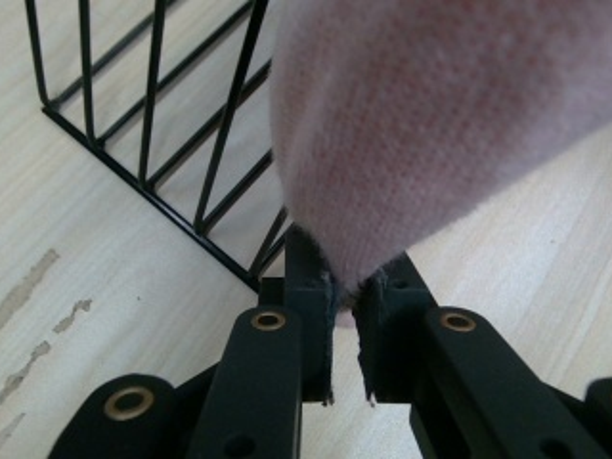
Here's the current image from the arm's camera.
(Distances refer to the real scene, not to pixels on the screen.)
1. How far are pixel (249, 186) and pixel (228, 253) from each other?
33 mm
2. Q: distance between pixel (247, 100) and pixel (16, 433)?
175 mm
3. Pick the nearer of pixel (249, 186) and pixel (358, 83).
pixel (358, 83)
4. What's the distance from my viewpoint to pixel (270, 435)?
49 mm
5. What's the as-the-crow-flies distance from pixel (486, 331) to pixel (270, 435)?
41 mm
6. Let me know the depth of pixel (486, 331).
71 mm
